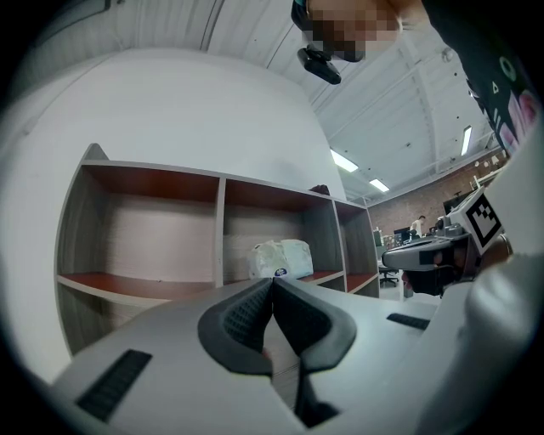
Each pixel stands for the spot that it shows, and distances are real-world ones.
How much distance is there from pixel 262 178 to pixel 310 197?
17.9cm

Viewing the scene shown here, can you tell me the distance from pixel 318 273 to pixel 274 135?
0.579 meters

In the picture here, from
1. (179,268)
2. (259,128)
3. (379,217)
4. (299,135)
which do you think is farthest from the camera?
(379,217)

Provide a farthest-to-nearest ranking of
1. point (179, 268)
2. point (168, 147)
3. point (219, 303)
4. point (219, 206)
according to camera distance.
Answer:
1. point (168, 147)
2. point (179, 268)
3. point (219, 206)
4. point (219, 303)

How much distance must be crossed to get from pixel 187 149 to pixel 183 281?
1.210 ft

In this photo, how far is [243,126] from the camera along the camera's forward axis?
457 mm

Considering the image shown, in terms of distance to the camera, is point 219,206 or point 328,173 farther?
point 328,173

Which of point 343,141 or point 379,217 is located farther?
point 379,217

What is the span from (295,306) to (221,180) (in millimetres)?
222

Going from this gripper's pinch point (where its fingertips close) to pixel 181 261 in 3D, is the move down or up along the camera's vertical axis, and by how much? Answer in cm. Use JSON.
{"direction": "down", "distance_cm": 5.1}

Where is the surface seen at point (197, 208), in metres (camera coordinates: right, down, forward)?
(-0.193, -0.021, 0.303)

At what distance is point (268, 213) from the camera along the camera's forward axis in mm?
399

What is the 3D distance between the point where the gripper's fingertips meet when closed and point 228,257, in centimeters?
23.5

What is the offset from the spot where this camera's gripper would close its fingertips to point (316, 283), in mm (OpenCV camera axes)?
(89, 94, 147)

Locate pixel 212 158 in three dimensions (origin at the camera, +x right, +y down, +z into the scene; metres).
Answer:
(-0.184, -0.180, 0.355)

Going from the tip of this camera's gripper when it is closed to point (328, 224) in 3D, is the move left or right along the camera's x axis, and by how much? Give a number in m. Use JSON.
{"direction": "right", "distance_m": 0.160}

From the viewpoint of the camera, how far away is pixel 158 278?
217 millimetres

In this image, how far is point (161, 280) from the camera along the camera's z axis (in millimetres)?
219

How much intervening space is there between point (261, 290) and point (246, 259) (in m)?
0.248

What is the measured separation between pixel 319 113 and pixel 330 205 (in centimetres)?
178.2

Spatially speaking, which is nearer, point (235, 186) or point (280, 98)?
point (235, 186)

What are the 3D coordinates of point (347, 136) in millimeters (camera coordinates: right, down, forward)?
(1245, -1343, 1763)

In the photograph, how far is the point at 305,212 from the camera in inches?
17.94

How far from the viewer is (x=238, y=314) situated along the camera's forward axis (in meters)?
0.064

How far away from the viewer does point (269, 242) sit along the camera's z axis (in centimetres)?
29.1

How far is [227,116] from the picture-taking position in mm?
433

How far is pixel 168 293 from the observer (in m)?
0.166
